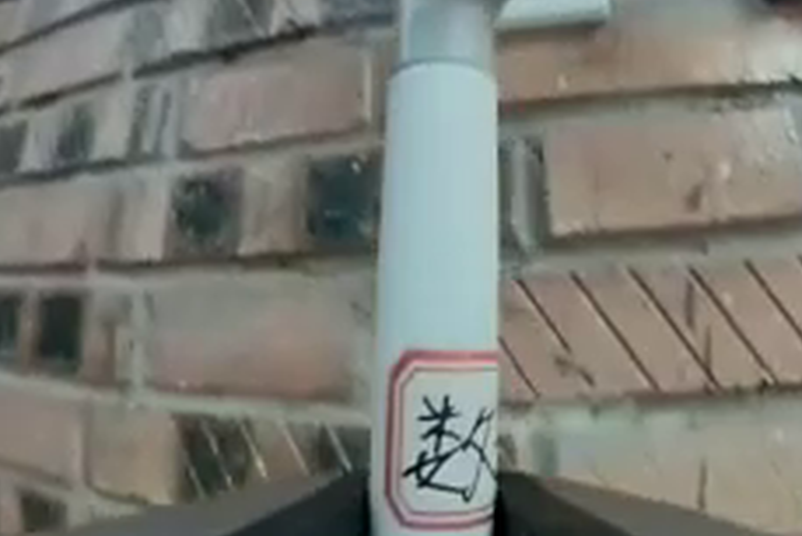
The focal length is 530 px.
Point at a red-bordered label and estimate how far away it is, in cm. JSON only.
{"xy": [439, 481], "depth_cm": 9.5}
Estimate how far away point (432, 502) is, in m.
0.094
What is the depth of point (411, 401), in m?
0.097
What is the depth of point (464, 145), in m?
0.103
